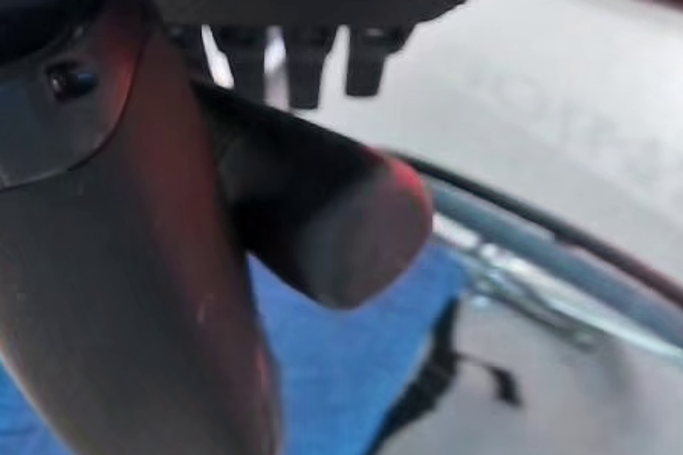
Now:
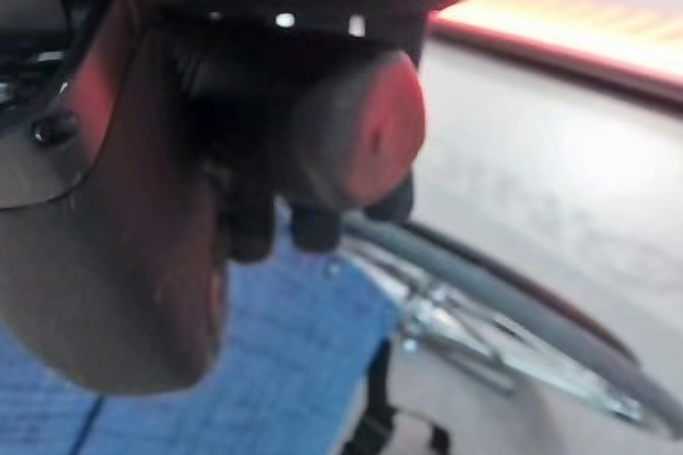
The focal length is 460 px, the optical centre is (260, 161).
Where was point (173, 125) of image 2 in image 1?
moved
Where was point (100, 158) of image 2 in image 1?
on the gripper
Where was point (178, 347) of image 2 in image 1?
on the gripper
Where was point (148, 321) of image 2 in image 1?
on the gripper
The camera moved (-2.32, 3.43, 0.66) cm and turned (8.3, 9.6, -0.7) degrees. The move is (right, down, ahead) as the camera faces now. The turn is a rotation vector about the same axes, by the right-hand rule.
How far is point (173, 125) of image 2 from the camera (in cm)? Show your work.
In image 1: it moved, so can't triangulate
Depth by eye ≈ 7.5 cm
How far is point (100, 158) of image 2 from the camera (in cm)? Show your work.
In image 1: it moves with the camera, so can't triangulate
Depth by eye ≈ 6.0 cm
